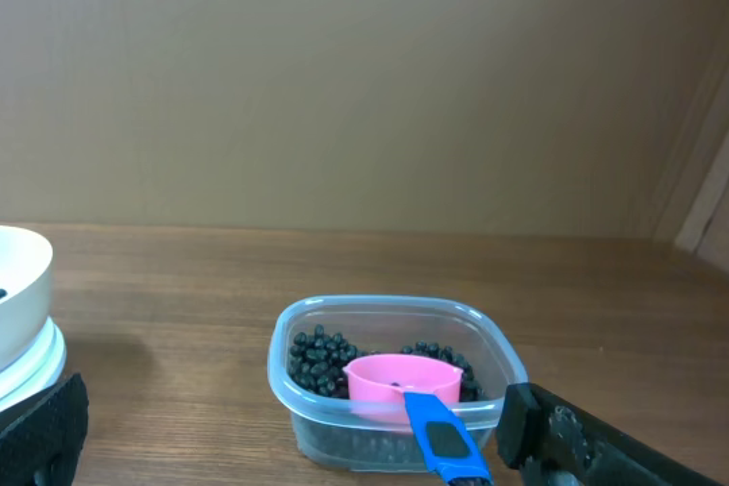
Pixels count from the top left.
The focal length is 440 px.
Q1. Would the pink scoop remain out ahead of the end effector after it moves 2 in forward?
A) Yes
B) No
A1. A)

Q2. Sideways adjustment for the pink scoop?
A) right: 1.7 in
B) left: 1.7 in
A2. A)

